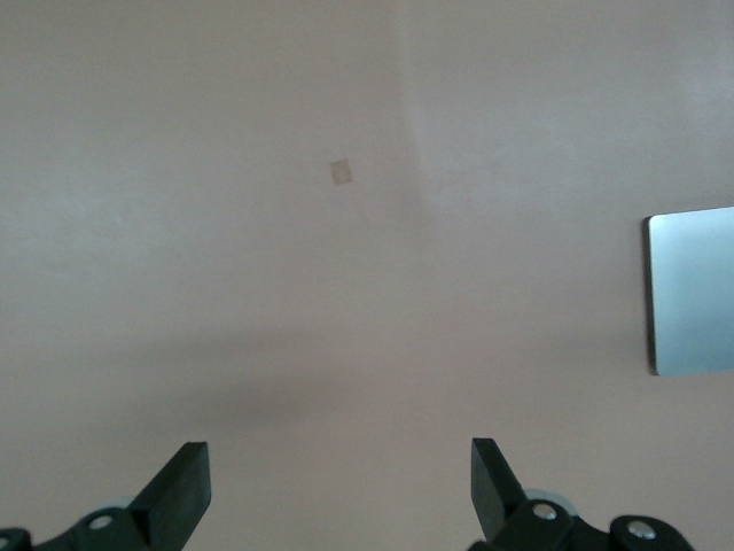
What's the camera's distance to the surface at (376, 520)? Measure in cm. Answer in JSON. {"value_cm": 60.2}
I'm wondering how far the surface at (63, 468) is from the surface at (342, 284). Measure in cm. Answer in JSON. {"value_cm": 45.2}
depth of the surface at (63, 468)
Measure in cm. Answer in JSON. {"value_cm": 59.2}
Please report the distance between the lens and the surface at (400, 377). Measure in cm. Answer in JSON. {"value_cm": 58.1}
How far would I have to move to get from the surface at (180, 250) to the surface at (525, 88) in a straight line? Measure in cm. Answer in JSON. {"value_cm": 47.6}
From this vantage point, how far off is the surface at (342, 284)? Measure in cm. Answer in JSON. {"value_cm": 56.8}
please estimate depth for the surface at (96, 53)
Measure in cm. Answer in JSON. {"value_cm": 54.0}
